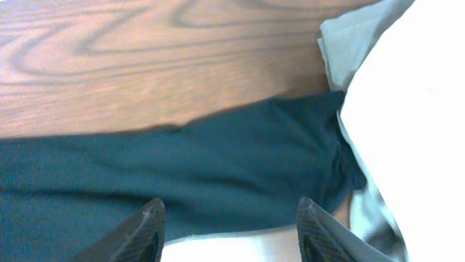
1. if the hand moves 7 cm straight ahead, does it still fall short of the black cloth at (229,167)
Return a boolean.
True
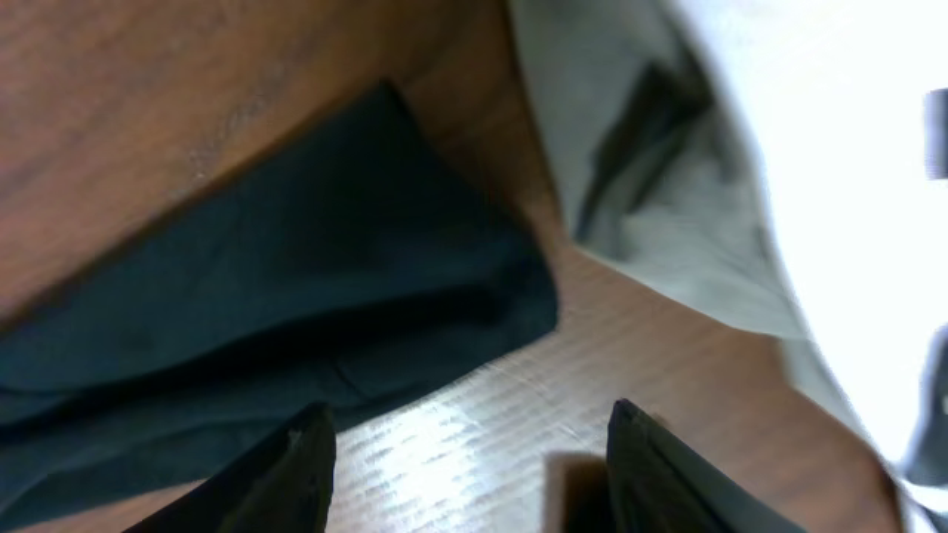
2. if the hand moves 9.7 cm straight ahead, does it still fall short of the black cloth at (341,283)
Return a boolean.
False
